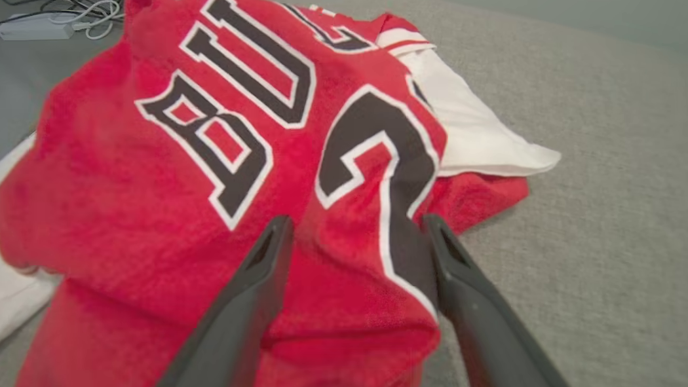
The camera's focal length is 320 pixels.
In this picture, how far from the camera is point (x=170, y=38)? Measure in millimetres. 126
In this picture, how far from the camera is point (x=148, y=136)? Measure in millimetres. 109
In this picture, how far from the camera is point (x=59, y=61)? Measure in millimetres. 936
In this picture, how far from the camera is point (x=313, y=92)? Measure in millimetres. 114
